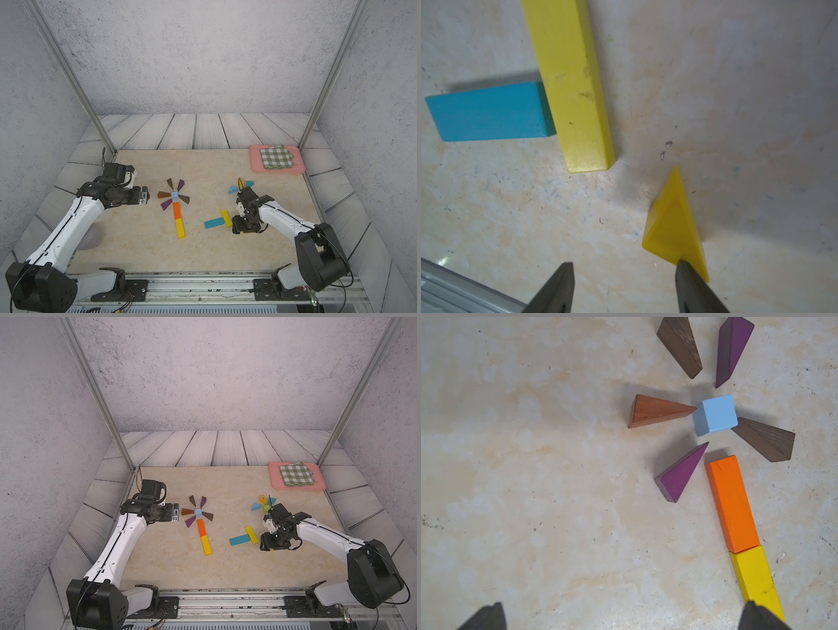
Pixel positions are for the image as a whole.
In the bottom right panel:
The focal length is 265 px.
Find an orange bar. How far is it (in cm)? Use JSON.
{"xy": [732, 501], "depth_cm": 26.4}
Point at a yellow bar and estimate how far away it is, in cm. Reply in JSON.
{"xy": [753, 573], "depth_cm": 26.3}
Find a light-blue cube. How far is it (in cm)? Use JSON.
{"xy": [717, 414], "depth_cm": 25.0}
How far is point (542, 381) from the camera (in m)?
0.265
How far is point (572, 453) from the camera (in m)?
0.264
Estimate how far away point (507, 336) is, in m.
0.263
